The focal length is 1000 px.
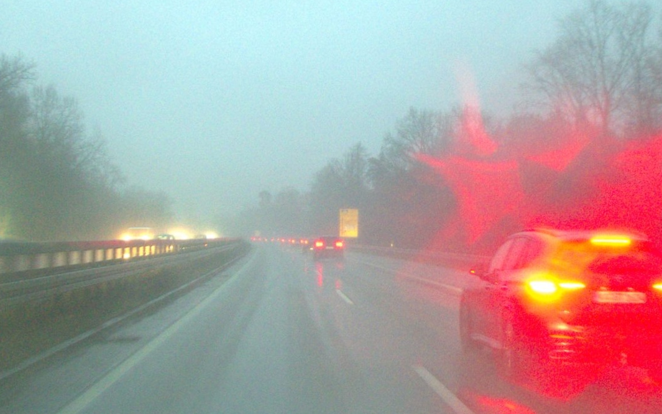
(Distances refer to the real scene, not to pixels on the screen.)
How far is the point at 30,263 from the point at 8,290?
346cm

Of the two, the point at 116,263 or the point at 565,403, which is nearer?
the point at 565,403

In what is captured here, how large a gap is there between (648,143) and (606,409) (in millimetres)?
2296

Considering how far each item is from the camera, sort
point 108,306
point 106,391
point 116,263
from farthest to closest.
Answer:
point 116,263 > point 108,306 > point 106,391

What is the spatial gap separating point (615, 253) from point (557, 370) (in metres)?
1.13

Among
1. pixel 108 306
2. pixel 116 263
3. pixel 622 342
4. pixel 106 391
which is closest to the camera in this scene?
pixel 622 342

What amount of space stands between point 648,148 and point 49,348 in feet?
24.9

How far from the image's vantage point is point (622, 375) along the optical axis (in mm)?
8891

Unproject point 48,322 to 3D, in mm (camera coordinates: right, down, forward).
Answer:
(-4248, 1651, 14991)

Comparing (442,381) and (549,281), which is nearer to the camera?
(549,281)

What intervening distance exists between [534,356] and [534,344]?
0.40 feet

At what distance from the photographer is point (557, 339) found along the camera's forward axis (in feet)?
29.7

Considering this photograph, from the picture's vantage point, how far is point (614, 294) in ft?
29.5

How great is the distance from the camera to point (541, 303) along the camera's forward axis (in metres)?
9.14

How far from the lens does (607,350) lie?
8920mm

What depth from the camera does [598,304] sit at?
9.01 meters

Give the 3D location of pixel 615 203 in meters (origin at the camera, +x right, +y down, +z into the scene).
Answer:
(2.57, -0.03, 9.13)

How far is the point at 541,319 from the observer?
9247 millimetres

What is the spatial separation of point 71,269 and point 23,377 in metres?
8.37

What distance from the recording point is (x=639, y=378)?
8879mm

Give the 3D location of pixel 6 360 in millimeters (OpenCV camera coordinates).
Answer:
(-3546, 1606, 10870)

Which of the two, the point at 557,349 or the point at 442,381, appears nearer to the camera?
the point at 557,349

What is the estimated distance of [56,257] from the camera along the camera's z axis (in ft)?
57.2
